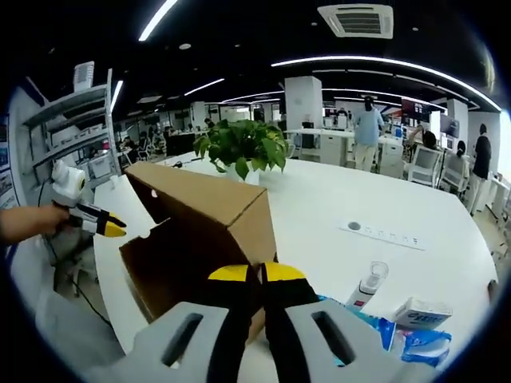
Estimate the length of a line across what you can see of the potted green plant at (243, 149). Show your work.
Actual size ≈ 35.0 cm
Opposite edges: (198, 138), (285, 160)
Size in the image = sqrt((285 - 198)^2 + (160 - 138)^2) = 90 px
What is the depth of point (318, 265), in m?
0.318
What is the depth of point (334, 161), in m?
2.877
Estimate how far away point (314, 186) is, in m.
0.696
